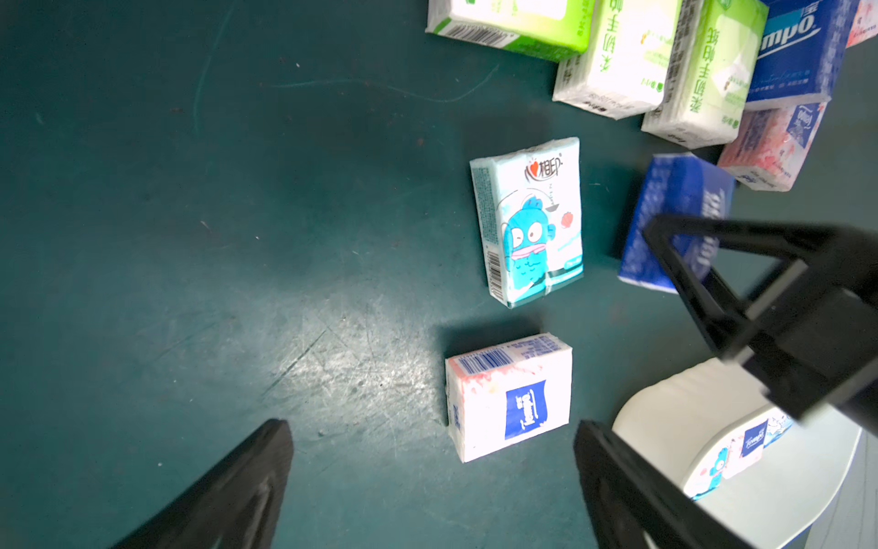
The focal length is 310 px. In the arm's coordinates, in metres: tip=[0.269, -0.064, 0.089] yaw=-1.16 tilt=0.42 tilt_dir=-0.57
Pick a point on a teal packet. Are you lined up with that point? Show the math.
Teal packet: pixel (529, 223)
Where the gripper would land: (384, 331)
Offset right in the image ≈ 0.069 m
Offset up in the image ≈ 0.055 m
Image right, in the arm's axes = (cos(yaw), sin(yaw)) = (cos(-1.16), sin(-1.16)) = (0.399, -0.917)
Image up, in the arm's axes = (-sin(yaw), cos(yaw)) = (0.917, 0.399)
Move = offset right × image right + offset up × image up = 0.069 × (0.399, -0.917) + 0.055 × (0.917, 0.399) = (0.078, -0.041) m
Target = tip + move = (0.269, -0.064) + (0.078, -0.041) = (0.347, -0.105) m
Distance to move = √(0.078² + (-0.041)²) = 0.088 m
Lined up (within 0.02 m)? 0.088 ≥ 0.02, so no
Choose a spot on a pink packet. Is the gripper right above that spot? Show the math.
Pink packet: pixel (508, 399)
Where the gripper would land: (384, 331)
Offset right in the image ≈ 0.062 m
Offset up in the image ≈ -0.035 m
Image right, in the arm's axes = (cos(yaw), sin(yaw)) = (cos(-1.16), sin(-1.16)) = (0.399, -0.917)
Image up, in the arm's axes = (-sin(yaw), cos(yaw)) = (0.917, 0.399)
Move = offset right × image right + offset up × image up = 0.062 × (0.399, -0.917) + (-0.035) × (0.917, 0.399) = (-0.007, -0.071) m
Target = tip + move = (0.269, -0.064) + (-0.007, -0.071) = (0.262, -0.135) m
Distance to move = √((-0.007)² + (-0.071)²) = 0.071 m
Lined up (within 0.02 m)? 0.071 ≥ 0.02, so no
